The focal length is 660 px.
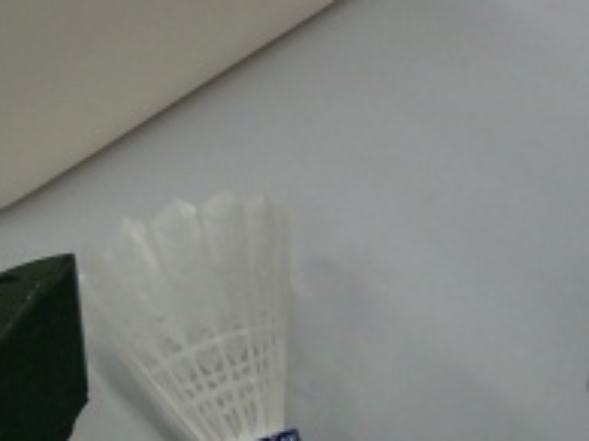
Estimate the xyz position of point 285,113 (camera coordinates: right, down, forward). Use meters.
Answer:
(-0.004, -0.041, 0.255)

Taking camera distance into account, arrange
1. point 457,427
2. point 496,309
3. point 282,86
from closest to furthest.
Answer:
point 457,427
point 496,309
point 282,86

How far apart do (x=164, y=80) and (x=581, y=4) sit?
17.5cm

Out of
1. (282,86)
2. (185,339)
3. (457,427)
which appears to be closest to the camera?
(185,339)

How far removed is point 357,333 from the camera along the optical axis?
19.4 cm

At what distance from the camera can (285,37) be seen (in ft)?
0.926

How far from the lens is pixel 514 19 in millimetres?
275

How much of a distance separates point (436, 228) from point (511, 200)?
27 mm

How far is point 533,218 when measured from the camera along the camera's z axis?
0.701 ft

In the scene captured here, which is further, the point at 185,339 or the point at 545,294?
the point at 545,294

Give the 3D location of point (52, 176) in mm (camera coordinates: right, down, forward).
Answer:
(-87, -16, 237)

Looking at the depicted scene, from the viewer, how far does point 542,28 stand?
0.270 metres

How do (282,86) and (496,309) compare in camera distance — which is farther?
(282,86)

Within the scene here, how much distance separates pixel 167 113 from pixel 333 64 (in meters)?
0.070

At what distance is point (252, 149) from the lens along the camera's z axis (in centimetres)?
24.5

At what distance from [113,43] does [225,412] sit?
13.1cm

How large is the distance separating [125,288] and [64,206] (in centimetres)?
9.6

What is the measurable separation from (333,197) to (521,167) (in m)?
0.065

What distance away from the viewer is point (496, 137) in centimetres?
23.6

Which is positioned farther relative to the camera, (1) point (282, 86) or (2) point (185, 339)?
(1) point (282, 86)

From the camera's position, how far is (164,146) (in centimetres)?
25.0

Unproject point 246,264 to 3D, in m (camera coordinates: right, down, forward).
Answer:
(-0.012, 0.011, 0.159)

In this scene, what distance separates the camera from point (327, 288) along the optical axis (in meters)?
0.205
